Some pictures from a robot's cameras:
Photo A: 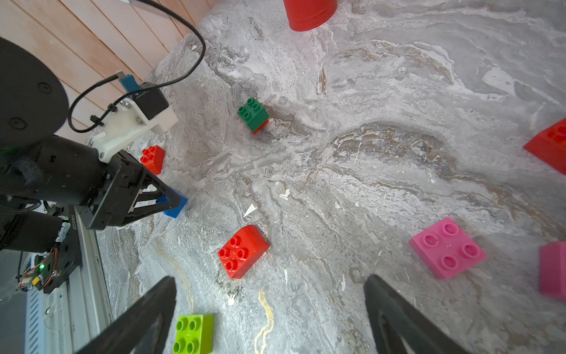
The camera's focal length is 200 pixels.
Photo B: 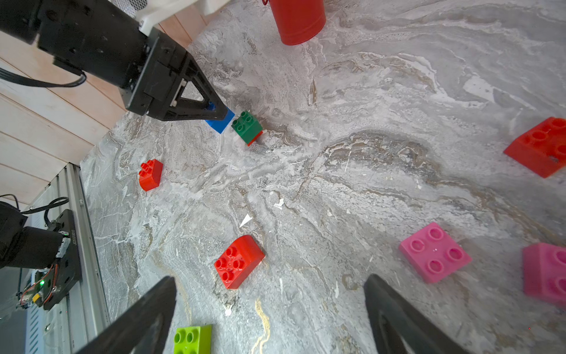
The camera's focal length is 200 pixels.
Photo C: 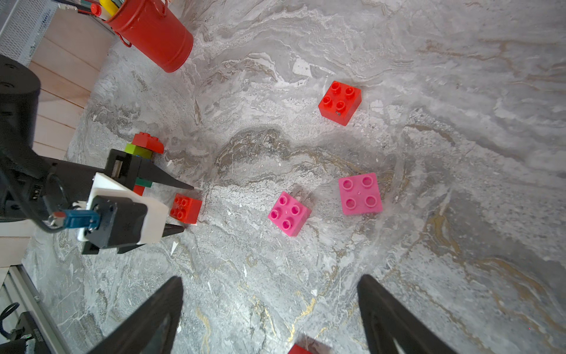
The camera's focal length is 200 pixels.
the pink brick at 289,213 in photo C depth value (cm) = 20.4
